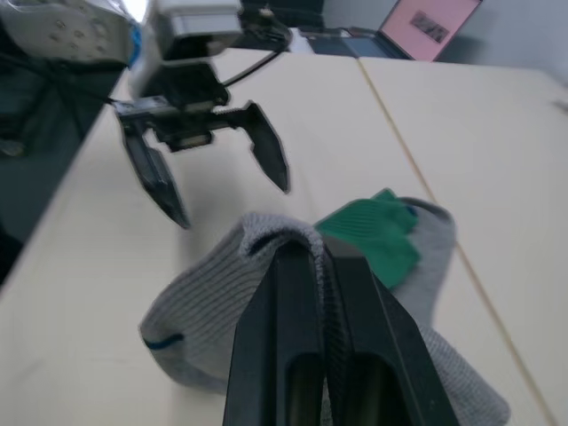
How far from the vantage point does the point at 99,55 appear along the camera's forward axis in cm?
26.4

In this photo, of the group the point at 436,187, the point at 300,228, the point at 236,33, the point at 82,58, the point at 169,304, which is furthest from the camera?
the point at 436,187

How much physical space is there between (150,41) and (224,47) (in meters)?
0.045

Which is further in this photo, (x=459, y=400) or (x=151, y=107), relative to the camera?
(x=151, y=107)

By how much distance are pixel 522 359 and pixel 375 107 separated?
0.373 m

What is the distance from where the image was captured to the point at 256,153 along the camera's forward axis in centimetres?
27.0

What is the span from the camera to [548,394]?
0.258m

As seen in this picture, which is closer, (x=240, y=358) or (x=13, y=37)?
(x=240, y=358)

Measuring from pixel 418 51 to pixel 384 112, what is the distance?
1.760ft

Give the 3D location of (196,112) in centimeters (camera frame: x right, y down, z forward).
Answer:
(-6.0, -6.7, 23.6)

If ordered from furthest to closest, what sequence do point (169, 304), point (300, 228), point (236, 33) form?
point (236, 33)
point (169, 304)
point (300, 228)

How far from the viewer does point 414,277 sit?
0.292 metres

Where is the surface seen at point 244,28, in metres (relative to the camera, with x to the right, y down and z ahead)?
(-0.025, -0.117, 0.221)

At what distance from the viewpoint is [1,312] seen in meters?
0.234

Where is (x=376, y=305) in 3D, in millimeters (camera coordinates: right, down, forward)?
(18, 18, 67)

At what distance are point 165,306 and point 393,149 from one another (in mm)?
394

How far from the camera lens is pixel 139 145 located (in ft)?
0.720

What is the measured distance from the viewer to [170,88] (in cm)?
22.1

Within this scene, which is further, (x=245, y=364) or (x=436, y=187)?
(x=436, y=187)

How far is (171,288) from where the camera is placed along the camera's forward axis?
4.52 inches

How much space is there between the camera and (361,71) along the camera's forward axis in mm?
605

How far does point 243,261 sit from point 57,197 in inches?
11.46

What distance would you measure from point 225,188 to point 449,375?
0.898 ft
